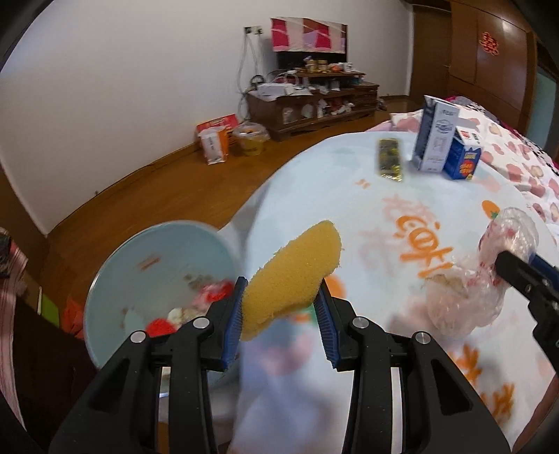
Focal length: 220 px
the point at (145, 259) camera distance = 0.28 meters
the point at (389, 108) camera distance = 2.50 meters
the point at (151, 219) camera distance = 1.21 meters
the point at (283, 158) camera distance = 1.54 meters
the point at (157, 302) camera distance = 0.32 meters
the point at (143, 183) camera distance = 1.52 meters
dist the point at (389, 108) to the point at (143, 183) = 3.23 meters
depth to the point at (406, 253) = 0.20 meters
